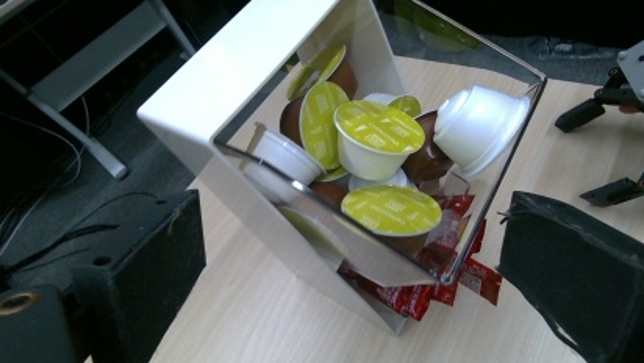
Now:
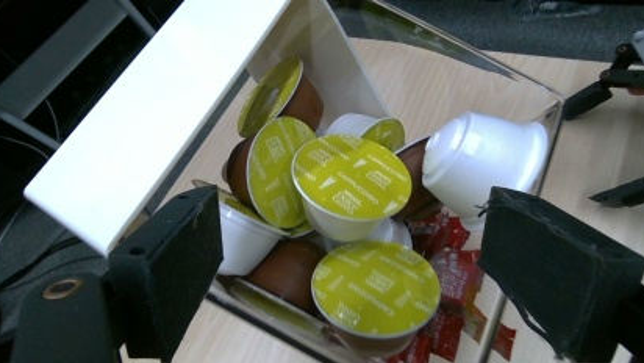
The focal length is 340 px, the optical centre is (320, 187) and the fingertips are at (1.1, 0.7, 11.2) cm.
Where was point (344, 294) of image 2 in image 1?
[367, 211]
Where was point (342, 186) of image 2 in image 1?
[372, 131]
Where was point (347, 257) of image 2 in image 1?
[370, 192]
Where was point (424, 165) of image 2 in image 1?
[435, 125]
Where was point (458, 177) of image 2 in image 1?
[459, 130]
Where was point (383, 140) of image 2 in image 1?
[404, 111]
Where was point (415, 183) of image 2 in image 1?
[427, 139]
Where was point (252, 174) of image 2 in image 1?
[303, 118]
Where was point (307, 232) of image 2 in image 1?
[336, 178]
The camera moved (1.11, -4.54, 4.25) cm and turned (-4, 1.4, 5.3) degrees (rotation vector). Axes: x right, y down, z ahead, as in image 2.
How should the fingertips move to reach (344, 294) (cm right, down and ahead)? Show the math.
In image 1: (367, 211)
Lens distortion: small
With the camera's turn undone = (367, 211) rotated by (4, -1.4, -5.3) degrees = (359, 183)
Disparity in y = 183 - 294 = -111 px
Pixels from centre = 183 - 187 = -4 px
Depth = (focal length × move down - pixels from centre × move ahead) / disparity = (340 × (-4.54) - (-4) × 4.25) / (-111) = (-1543.6 - (-17)) / (-111) = -1526.6 / (-111) = 13.8 cm
Right of the camera = (x - centre x) × depth / focal length = (344 - 320) × 13.8 / 340 = 1.0 cm
Down from the camera = (y - centre y) × depth / focal length = (294 - 187) × 13.8 / 340 = 4.3 cm
Offset = (right, down, depth) - fingertips = (1.0, 4.3, 13.8) - (1.1, 0.7, 11.2) = (-0.1, 3.6, 2.6) cm
Is that point where the fingertips would close? no
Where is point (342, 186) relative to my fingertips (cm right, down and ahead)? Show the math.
In image 1: (372, 131)
Lens distortion: small
With the camera's turn undone = (372, 131) rotated by (4, -1.4, -5.3) degrees = (358, 102)
Disparity in y = 102 - 186 = -84 px
Pixels from centre = 102 - 187 = -85 px
Depth = (focal length × move down - pixels from centre × move ahead) / disparity = (340 × (-4.54) - (-85) × 4.25) / (-84) = (-1543.6 - (-361.25)) / (-84) = -1182.35 / (-84) = 14.1 cm
Right of the camera = (x - centre x) × depth / focal length = (342 - 320) × 14.1 / 340 = 0.9 cm
Down from the camera = (y - centre y) × depth / focal length = (186 - 187) × 14.1 / 340 = 0.0 cm
Offset = (right, down, depth) - fingertips = (0.9, 0.0, 14.1) - (1.1, 0.7, 11.2) = (-0.2, -0.7, 2.9) cm
Is that point where the fingertips would close? no
